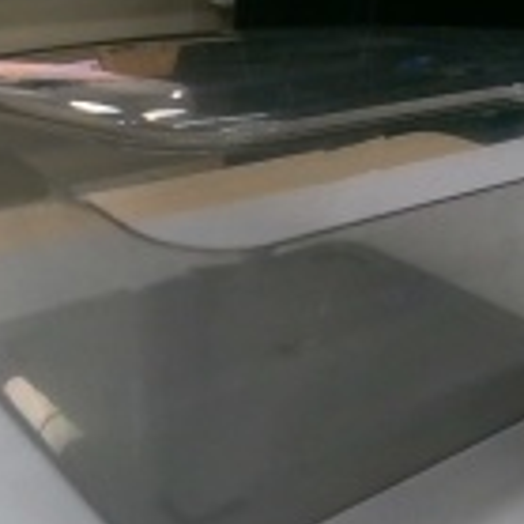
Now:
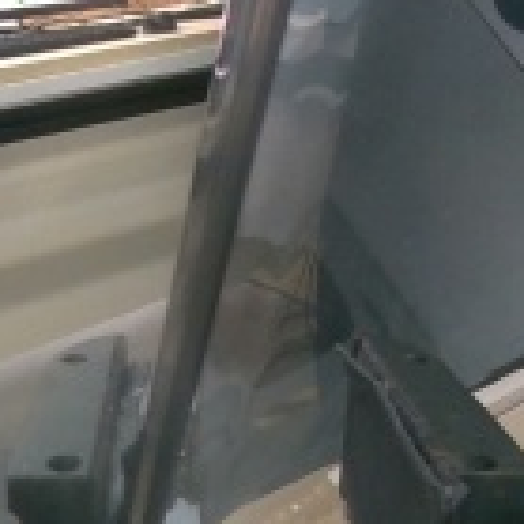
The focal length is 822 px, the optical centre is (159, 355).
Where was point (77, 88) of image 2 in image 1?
out of view
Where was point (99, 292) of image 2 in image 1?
hidden
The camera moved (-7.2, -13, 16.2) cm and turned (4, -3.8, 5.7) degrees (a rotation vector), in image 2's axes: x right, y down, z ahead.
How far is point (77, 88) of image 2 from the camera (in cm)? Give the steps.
In image 1: out of view, so can't triangulate
Estimated depth ≈ 98.5 cm
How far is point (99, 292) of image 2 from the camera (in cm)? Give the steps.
In image 1: hidden, so can't triangulate
Estimated depth ≈ 152.9 cm
